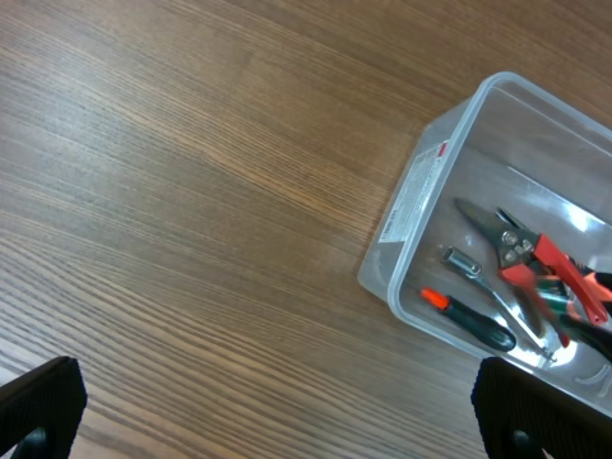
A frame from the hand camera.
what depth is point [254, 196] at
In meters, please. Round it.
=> It's roughly 0.35 m from the lens.
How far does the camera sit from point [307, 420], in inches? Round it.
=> About 14 in.
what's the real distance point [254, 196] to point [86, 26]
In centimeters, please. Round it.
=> Somewhere around 19 cm.
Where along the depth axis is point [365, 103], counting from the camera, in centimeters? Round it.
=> The depth is 37 cm.
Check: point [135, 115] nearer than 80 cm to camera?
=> Yes.
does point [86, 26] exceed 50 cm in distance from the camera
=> No.
